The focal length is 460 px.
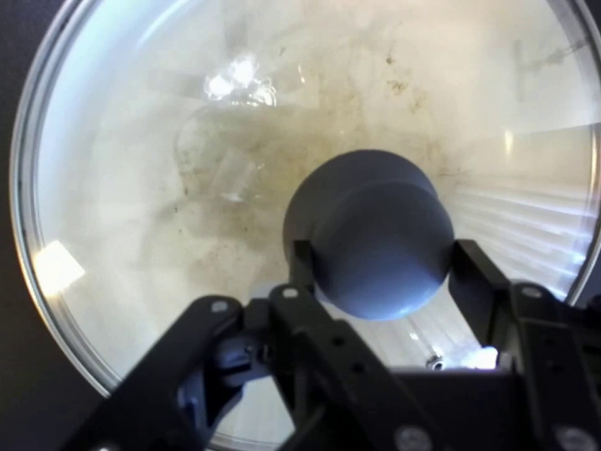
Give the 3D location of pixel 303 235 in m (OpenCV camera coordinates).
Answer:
(0.001, 0.004, 0.175)

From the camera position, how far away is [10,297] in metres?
0.26

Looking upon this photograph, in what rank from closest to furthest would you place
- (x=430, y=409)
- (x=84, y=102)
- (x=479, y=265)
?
(x=430, y=409)
(x=479, y=265)
(x=84, y=102)

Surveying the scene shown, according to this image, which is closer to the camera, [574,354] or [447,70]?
[574,354]

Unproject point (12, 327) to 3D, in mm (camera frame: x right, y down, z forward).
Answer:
(-168, 60, 269)

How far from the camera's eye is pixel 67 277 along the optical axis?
0.801 feet

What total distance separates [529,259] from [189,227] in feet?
0.66

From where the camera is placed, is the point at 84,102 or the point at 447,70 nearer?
the point at 84,102

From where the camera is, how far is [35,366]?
277 millimetres

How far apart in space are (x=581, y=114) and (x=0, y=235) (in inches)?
12.91

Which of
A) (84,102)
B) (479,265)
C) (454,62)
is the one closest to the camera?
(479,265)

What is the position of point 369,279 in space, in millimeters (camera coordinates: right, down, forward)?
(24, 19, 163)

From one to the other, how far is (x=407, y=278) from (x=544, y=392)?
84 millimetres

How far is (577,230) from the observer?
0.26 metres

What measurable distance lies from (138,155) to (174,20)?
0.07 metres

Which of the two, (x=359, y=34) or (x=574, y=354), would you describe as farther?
(x=359, y=34)

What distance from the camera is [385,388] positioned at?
8.1cm

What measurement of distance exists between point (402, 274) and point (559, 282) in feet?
0.49

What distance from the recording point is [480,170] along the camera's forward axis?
27.7 centimetres

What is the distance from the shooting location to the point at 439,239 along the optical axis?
0.544ft

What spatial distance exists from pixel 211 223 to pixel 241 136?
53 millimetres

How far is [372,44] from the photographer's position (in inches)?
10.13

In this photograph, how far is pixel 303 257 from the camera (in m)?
0.15
